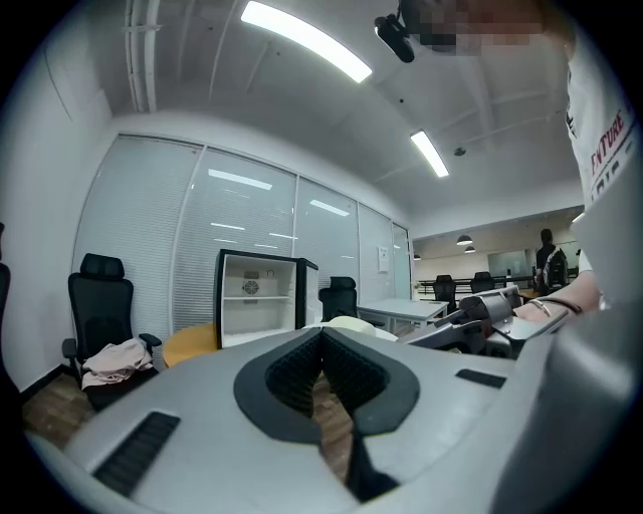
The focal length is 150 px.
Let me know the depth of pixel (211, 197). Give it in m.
1.11 m
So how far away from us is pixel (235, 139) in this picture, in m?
1.27 m
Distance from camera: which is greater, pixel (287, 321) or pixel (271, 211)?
pixel (271, 211)
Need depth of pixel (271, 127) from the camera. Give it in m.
1.55 m
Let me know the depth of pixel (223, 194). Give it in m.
1.17 m
